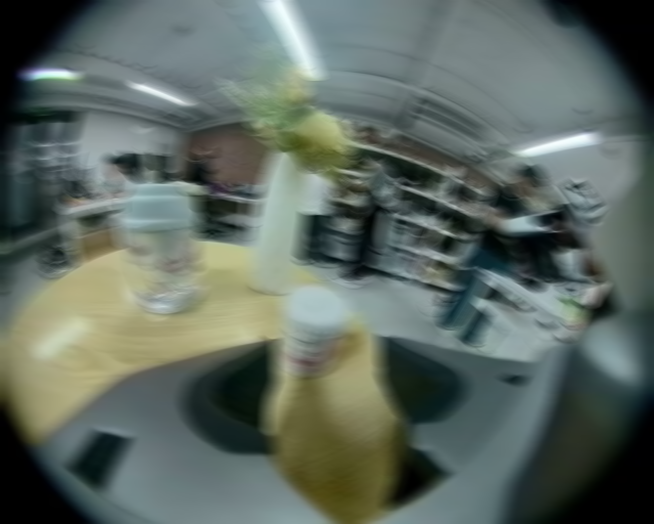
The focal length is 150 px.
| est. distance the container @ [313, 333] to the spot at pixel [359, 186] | 172 centimeters |
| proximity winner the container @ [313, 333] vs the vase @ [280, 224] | the container |
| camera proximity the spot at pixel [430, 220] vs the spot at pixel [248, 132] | the spot at pixel [430, 220] |
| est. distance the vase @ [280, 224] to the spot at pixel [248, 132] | 407 centimeters |
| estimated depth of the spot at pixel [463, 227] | 198 centimeters |
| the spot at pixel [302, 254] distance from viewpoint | 218 centimeters |
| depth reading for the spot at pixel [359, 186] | 153 centimeters |
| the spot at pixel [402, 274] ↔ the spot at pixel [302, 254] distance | 156 centimeters |
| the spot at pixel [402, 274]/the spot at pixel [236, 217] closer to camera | the spot at pixel [402, 274] |
